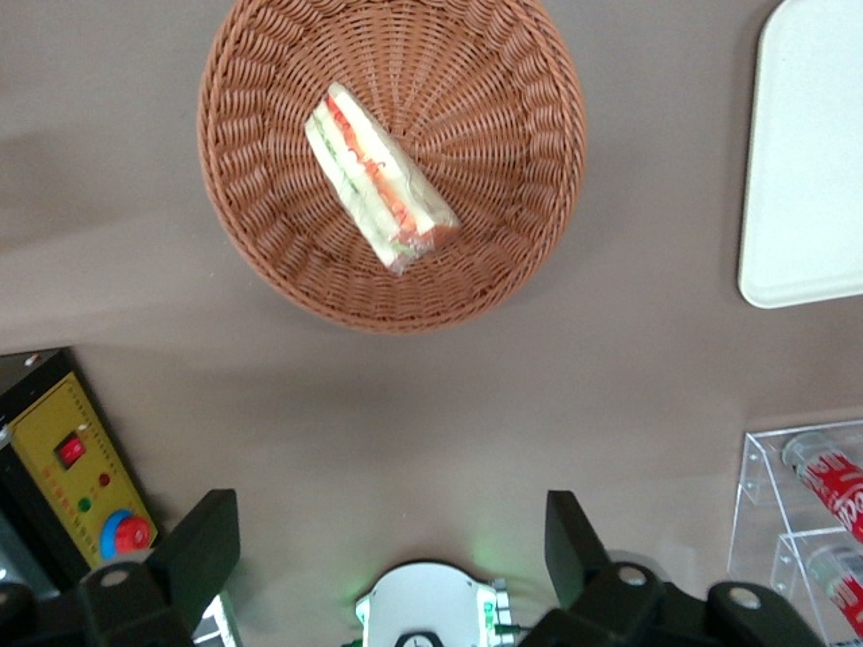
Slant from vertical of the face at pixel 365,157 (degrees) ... 48
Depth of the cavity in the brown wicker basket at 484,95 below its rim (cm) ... 4
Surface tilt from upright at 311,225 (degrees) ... 83
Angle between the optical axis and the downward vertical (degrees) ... 26
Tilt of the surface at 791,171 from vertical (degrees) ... 89
